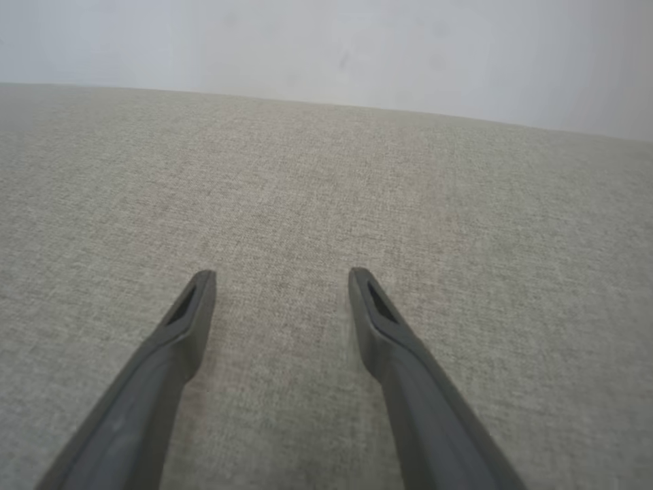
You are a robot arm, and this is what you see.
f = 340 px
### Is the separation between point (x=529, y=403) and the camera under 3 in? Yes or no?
No

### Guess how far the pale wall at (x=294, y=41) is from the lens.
~16.2 in

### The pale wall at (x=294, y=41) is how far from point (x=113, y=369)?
~16.7 in

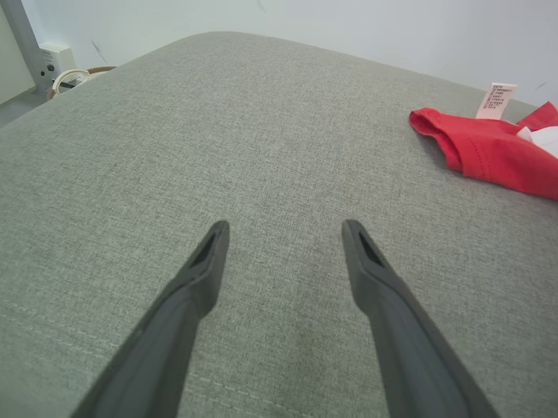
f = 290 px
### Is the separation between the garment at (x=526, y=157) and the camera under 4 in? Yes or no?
No

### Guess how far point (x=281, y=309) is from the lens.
~5.6 in

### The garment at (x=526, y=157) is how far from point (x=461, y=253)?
~3.8 in

